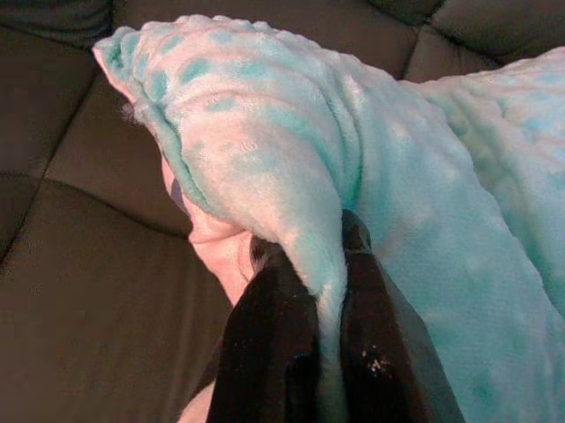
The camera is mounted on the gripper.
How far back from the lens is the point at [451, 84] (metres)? 0.210 metres
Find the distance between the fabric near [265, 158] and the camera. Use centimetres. 7.6 centimetres
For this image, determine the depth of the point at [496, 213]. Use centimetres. 12.9 centimetres
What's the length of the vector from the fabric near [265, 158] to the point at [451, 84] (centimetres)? 18.0 centimetres
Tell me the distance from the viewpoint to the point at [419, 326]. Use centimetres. 6.5 centimetres
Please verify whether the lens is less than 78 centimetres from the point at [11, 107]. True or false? true
